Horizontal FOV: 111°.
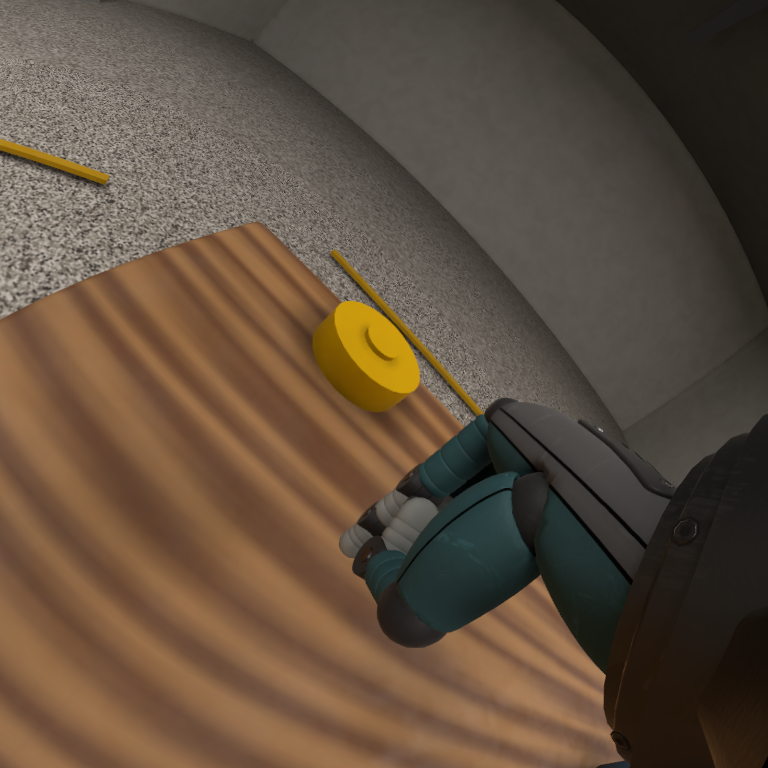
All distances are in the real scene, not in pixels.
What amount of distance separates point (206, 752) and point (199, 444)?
0.129 meters

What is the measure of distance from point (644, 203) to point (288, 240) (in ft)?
23.026

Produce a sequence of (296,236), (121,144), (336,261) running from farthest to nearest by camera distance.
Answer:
(336,261) → (296,236) → (121,144)

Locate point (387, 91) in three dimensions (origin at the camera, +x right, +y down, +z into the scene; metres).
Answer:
(0.065, -5.464, 6.039)

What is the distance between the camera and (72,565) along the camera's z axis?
96 millimetres

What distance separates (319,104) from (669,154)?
636.5cm

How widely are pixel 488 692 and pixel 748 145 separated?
22.340ft

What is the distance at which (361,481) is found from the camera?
22.5cm

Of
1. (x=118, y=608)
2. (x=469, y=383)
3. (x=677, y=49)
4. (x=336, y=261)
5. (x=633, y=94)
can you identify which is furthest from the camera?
(x=633, y=94)

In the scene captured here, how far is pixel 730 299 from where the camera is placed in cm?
596.0

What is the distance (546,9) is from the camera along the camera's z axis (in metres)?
4.443

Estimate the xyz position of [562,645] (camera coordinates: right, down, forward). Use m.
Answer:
(0.154, 0.225, 0.267)

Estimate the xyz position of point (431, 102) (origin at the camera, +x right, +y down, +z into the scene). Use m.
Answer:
(0.868, -5.145, 5.976)

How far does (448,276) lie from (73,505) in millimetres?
4140

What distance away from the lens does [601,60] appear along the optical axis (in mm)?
4682

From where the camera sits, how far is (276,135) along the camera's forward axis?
3031 mm

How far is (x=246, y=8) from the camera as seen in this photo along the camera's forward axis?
4808 mm

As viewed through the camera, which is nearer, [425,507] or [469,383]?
[425,507]

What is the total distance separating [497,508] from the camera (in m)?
0.072

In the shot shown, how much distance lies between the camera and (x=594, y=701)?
0.815 feet

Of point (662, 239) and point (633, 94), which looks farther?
point (662, 239)

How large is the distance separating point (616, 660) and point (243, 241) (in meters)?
0.310
